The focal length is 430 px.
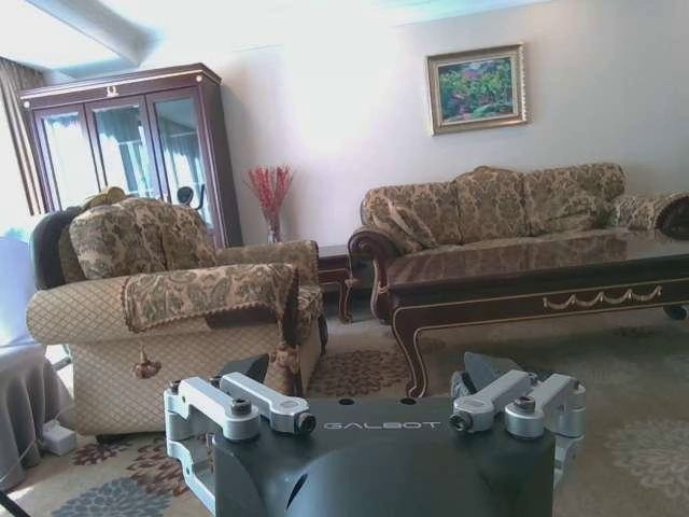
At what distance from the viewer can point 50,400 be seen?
5.745 feet

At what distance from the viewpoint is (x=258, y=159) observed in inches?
148.83

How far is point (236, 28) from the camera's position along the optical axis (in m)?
3.639

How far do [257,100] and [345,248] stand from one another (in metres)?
1.557

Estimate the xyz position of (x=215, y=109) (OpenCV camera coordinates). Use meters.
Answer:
(-1.091, -1.296, 3.536)

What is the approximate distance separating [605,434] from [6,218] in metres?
4.037

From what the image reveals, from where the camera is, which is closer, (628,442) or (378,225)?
(628,442)

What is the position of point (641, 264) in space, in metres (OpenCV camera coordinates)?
(1.138, 0.000, 1.628)

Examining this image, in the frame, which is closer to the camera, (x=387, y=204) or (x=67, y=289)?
(x=67, y=289)

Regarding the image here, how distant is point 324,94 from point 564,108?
2.032 metres

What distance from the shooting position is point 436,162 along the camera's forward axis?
12.079 feet

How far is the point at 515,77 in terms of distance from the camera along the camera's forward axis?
3523 millimetres

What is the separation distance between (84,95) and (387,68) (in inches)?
97.53

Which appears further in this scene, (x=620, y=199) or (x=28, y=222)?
(x=620, y=199)

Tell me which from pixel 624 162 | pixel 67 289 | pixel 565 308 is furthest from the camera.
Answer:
pixel 624 162

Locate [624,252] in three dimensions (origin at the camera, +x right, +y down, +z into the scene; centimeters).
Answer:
(118.8, -5.0, 179.8)

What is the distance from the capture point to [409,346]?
176.7 centimetres

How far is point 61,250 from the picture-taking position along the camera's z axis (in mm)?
1598

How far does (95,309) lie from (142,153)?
2.389 metres

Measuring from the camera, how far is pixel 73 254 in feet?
5.290

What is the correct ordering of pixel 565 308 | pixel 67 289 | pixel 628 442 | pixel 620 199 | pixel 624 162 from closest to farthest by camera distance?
pixel 628 442 < pixel 67 289 < pixel 565 308 < pixel 620 199 < pixel 624 162

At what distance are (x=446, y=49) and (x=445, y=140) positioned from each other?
2.463 ft

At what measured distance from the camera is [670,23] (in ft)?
11.157
